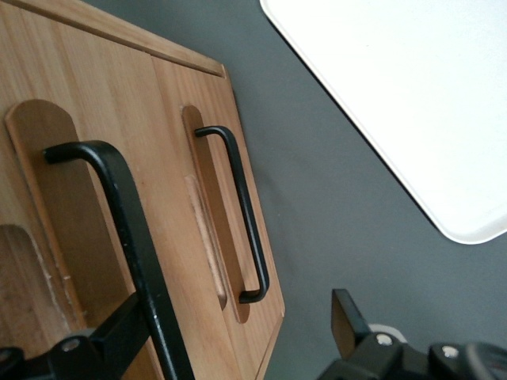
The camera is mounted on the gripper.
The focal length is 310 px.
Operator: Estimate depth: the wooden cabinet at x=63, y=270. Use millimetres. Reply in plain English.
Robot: The wooden cabinet at x=63, y=270 appears at a camera distance of 129 mm.
